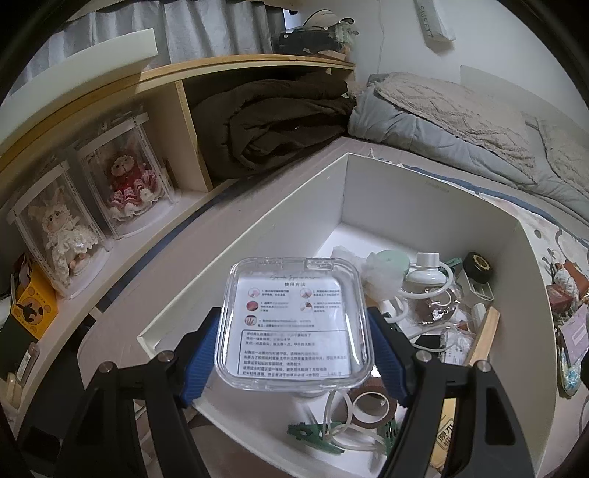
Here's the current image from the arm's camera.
The nearer to the camera, of point column 178, row 270 and point column 168, row 154, is point column 178, row 270.
The distance between the lens and point column 213, row 88 is 40 cm.
The distance separating point column 384, row 125 and point column 402, row 244 is roughly 53 cm.
In this image, the depth of point column 124, row 181 is roughly 37 cm.
The camera sees point column 445, row 258 at a depth of 27 cm.
From the camera's viewpoint, the closer of point column 384, row 125 and point column 402, row 244 is point column 402, row 244.
